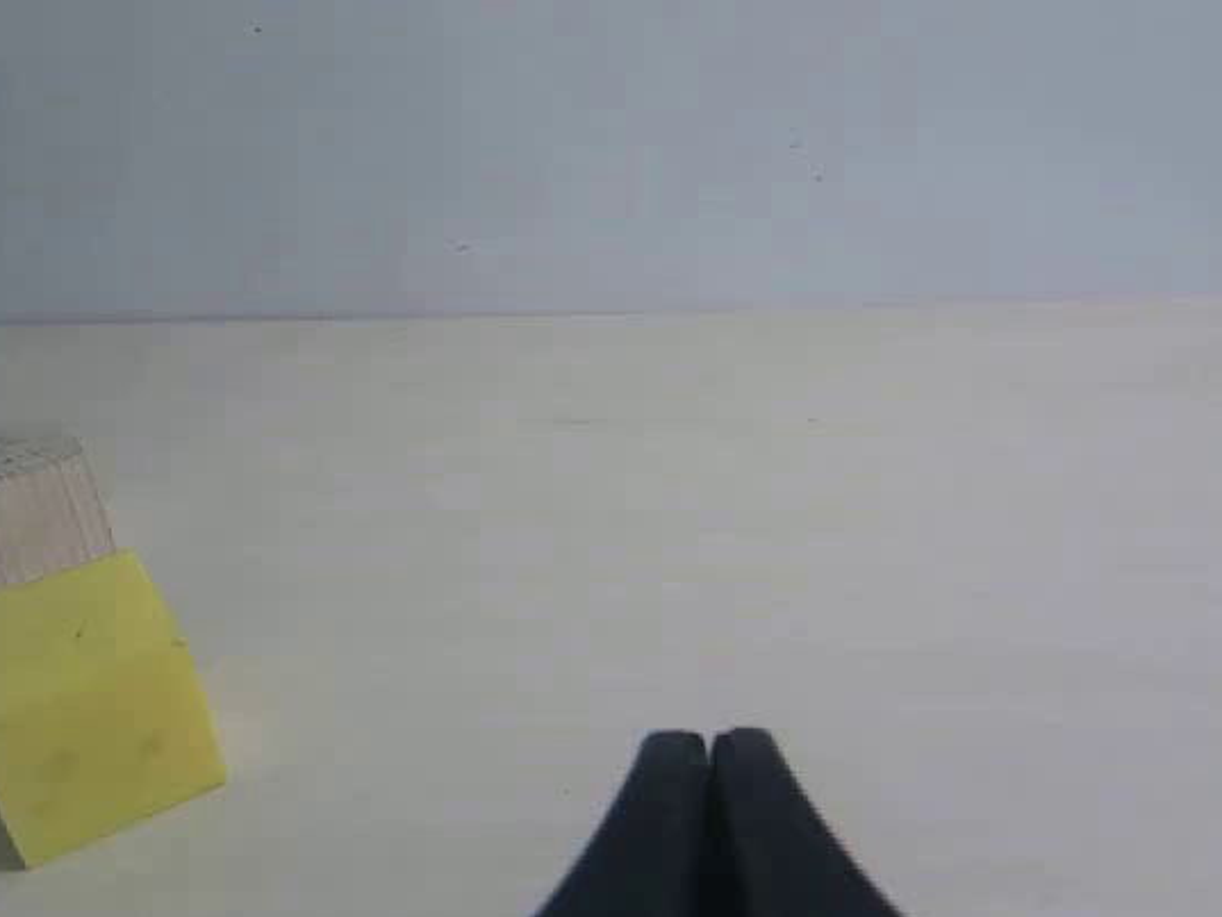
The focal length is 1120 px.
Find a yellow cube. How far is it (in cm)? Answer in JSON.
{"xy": [87, 706], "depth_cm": 32.8}
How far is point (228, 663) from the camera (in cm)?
42.1
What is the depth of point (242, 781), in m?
0.371
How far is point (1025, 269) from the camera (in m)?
0.698
